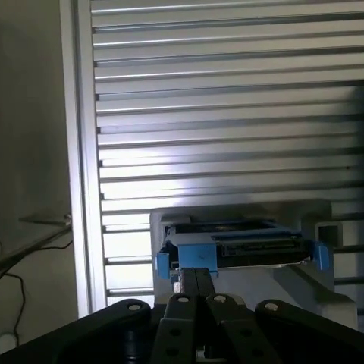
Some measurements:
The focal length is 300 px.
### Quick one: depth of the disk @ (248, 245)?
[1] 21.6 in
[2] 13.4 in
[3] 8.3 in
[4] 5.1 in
3

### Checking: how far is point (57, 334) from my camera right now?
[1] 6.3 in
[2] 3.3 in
2

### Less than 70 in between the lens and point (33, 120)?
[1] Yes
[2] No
1

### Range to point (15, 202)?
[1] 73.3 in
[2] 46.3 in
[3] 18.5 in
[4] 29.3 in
2

